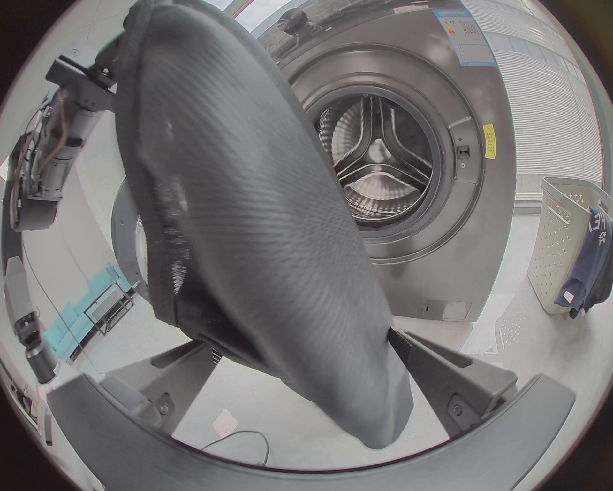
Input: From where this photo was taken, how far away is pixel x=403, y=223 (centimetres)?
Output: 30.9 cm
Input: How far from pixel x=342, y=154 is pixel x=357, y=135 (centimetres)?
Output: 9.6 cm
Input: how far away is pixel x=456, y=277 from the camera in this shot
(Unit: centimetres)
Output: 29.1 cm
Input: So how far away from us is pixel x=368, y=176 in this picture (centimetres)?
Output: 55.3 cm
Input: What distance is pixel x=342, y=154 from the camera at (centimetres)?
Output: 56.1 cm
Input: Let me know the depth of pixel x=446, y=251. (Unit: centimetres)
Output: 27.8 cm
